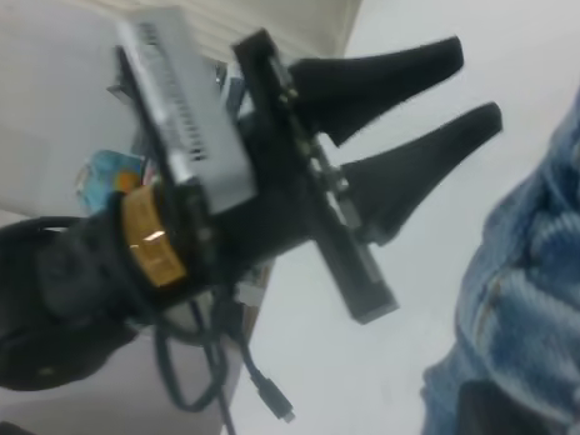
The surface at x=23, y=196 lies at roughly 3.07 m from the camera.
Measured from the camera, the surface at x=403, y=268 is 0.62 m away.
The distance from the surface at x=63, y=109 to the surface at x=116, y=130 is 0.23 m.
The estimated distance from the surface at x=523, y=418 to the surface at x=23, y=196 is 3.17 m.
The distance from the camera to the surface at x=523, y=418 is 0.11 m.
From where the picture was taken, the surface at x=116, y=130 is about 3.12 m away.
